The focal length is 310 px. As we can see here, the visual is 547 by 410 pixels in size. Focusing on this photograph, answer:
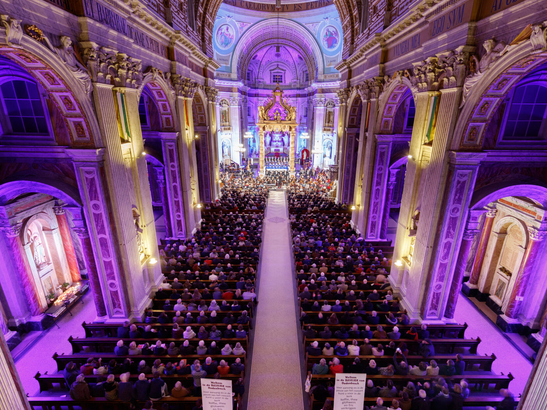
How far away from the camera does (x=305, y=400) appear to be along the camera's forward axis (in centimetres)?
783

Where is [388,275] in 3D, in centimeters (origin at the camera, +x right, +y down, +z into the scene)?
(440, 268, 1213)

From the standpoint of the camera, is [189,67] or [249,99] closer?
[189,67]

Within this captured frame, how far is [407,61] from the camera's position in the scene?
10624 millimetres

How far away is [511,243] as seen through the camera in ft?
36.6

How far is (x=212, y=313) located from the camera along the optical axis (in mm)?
9658

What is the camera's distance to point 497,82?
6892 mm

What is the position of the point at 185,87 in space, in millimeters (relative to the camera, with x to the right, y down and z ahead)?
(-4130, -5521, 14092)

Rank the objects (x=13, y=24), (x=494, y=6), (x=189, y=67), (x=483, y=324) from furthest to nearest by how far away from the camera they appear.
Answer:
1. (x=189, y=67)
2. (x=483, y=324)
3. (x=494, y=6)
4. (x=13, y=24)

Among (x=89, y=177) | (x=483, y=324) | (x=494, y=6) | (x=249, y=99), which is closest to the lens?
(x=494, y=6)

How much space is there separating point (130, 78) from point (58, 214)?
6147mm

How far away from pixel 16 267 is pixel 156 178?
26.9 feet

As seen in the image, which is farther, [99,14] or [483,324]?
[483,324]

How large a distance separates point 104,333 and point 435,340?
9.71m

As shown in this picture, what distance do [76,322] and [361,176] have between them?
13617 millimetres

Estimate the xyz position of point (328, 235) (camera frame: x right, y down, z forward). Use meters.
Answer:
(2.71, 1.47, 15.63)

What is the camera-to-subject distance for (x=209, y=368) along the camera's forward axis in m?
7.77

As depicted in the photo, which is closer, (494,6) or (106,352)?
(494,6)

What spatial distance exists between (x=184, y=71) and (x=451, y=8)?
10.9 m

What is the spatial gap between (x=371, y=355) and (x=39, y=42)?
34.5 ft

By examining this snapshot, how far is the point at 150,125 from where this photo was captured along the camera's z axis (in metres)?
14.4

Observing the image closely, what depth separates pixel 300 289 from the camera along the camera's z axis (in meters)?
11.3

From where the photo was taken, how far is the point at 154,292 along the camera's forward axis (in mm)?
11236
